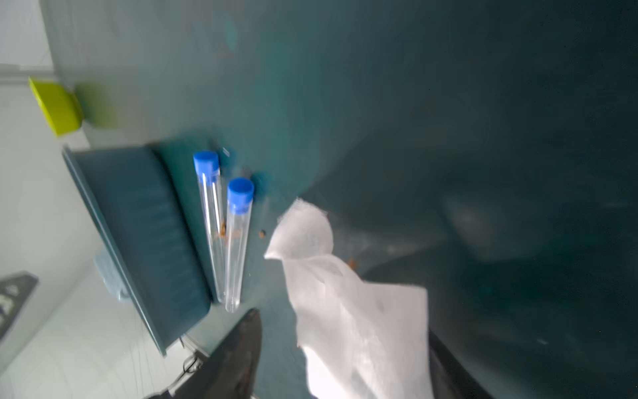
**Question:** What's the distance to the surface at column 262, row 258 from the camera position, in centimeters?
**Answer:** 17.3 centimeters

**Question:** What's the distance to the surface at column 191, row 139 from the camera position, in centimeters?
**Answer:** 19.1 centimeters

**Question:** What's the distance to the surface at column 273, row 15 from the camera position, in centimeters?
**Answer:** 9.8 centimeters

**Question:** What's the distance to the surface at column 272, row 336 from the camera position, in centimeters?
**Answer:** 20.8 centimeters

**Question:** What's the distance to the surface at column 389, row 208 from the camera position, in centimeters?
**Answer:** 9.0 centimeters

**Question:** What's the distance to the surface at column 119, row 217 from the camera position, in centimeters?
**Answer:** 21.1 centimeters

